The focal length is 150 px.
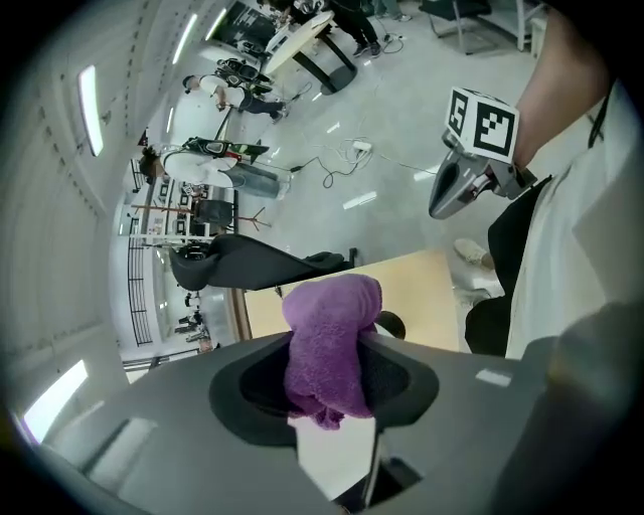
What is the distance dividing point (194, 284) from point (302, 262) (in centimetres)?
44.8

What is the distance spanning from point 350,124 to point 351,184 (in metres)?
0.676

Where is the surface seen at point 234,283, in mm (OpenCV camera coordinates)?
(-429, 131, 685)

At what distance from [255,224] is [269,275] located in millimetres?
1923

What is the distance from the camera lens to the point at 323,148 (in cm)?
140.8

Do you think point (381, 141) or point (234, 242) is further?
point (381, 141)

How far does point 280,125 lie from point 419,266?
9.320 ft

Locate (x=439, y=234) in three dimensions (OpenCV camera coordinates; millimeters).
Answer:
(747, -140, 821)

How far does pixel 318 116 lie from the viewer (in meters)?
1.441

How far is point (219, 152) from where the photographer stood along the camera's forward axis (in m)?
1.015

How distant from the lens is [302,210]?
1609 mm

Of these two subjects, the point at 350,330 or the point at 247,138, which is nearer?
the point at 350,330

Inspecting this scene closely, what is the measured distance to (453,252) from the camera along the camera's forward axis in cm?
76.4

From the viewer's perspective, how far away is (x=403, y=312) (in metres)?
0.314

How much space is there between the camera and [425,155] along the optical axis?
829 millimetres

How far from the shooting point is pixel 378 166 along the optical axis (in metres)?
1.057

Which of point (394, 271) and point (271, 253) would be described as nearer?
point (394, 271)
